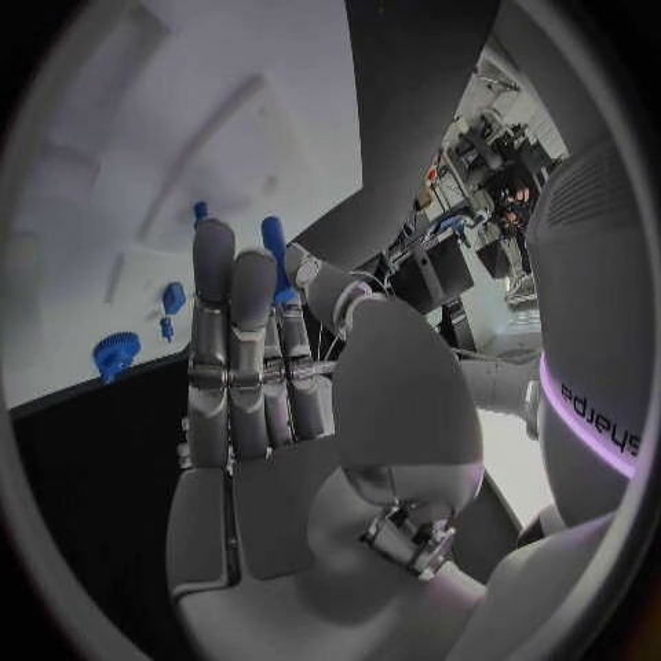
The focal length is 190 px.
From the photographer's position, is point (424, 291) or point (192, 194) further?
point (424, 291)

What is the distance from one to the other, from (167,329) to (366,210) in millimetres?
305

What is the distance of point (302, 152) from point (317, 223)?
4.58 inches

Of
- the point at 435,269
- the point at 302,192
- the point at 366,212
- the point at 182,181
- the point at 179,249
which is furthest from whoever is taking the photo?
the point at 435,269

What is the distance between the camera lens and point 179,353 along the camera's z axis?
1.077 ft

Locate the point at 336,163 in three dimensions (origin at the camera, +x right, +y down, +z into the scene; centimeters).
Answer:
(1.0, -12.1, 14.2)

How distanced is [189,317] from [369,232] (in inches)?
13.97

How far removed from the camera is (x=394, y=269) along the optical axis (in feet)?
3.632

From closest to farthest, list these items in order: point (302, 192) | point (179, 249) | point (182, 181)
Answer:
point (182, 181) → point (179, 249) → point (302, 192)

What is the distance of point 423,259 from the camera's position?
3.340 ft

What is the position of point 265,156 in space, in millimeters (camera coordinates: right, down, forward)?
(-40, -92, 98)

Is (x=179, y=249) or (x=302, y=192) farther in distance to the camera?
(x=302, y=192)

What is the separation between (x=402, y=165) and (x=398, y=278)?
1.066 metres

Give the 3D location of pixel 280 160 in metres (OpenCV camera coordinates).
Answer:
(-0.032, -0.097, 0.109)

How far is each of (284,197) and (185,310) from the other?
0.566 ft

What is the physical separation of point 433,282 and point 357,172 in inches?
41.36

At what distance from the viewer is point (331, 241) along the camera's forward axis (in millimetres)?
309

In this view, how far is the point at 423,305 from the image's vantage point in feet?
3.614

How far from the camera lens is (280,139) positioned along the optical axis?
94 millimetres

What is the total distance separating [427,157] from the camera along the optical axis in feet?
0.634

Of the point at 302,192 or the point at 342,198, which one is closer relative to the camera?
the point at 302,192

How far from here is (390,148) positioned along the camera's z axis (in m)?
0.155

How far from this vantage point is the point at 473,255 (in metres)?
2.421
